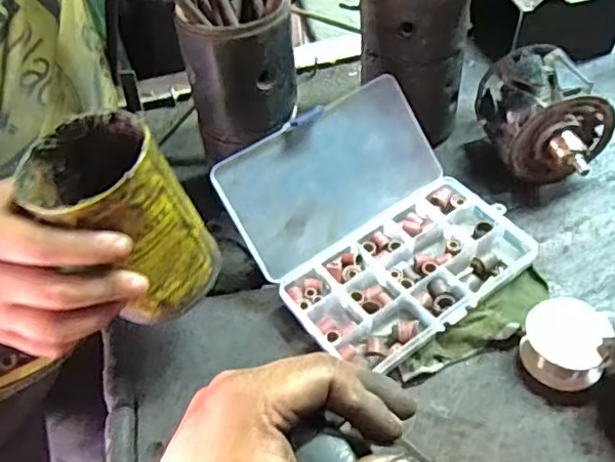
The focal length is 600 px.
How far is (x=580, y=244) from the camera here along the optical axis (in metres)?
0.47

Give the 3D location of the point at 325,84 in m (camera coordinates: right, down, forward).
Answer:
(0.019, -0.156, 0.637)

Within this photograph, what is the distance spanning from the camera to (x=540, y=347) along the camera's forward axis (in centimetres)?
40.4

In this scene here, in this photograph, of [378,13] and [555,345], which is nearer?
[555,345]

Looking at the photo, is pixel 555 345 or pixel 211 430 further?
pixel 555 345

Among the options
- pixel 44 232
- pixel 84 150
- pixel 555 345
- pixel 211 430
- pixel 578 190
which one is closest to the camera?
pixel 211 430

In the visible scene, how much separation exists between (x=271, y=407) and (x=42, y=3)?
334mm

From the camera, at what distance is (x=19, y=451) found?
56.0 centimetres

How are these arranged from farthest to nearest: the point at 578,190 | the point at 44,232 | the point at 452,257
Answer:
the point at 578,190
the point at 452,257
the point at 44,232

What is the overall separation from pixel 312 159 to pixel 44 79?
0.674 ft

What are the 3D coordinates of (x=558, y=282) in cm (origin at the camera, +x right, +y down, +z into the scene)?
(18.8, 3.8, 45.7)

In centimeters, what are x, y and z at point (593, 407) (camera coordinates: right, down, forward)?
(18.5, 11.4, 39.4)

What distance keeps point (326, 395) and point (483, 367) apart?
0.18 meters

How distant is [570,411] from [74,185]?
34.4cm

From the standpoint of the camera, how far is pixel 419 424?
15.57 inches

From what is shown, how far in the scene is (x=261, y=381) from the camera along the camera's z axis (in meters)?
0.27

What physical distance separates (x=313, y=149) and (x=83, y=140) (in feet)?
0.60

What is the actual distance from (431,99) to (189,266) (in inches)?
10.28

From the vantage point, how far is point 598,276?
46.0 cm

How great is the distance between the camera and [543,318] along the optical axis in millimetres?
408

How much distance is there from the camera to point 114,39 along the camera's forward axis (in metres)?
0.59

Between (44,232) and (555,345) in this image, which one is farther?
(555,345)

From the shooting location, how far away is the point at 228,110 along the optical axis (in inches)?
17.38
